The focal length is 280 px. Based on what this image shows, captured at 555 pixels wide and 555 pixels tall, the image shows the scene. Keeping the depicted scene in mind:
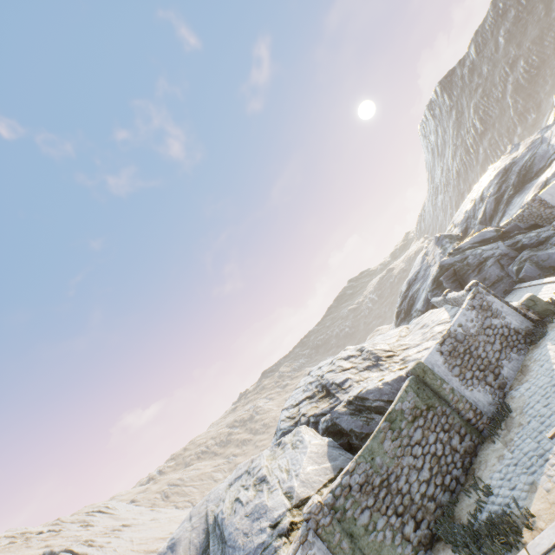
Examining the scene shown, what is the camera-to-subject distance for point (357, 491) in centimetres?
891

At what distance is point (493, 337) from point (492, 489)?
20.9ft

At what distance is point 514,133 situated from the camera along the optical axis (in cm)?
7981

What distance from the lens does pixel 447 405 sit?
10.5 meters

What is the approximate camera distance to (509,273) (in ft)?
64.3

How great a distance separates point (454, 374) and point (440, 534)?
530 cm

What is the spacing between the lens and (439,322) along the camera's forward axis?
62.3ft

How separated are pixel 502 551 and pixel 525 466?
2309mm

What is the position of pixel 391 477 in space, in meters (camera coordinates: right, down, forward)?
(3.77, 6.61, 9.18)

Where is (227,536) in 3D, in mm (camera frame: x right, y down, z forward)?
(-1836, 9532, 10219)

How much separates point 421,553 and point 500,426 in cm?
487

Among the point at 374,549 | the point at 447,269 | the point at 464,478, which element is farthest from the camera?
the point at 447,269

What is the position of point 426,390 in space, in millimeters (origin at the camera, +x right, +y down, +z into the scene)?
(5770, 4390, 10766)

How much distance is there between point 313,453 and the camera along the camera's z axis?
1216 centimetres

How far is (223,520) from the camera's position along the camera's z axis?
1117 cm

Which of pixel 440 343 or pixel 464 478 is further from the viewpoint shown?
pixel 440 343

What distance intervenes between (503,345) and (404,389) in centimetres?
526

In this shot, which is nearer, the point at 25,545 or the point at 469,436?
the point at 469,436

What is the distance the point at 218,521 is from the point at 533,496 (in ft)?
36.2

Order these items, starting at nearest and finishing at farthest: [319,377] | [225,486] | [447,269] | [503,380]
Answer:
[503,380] → [225,486] → [319,377] → [447,269]

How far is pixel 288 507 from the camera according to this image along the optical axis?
9.74 meters

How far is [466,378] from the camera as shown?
439 inches

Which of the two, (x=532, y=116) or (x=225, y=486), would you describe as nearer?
(x=225, y=486)
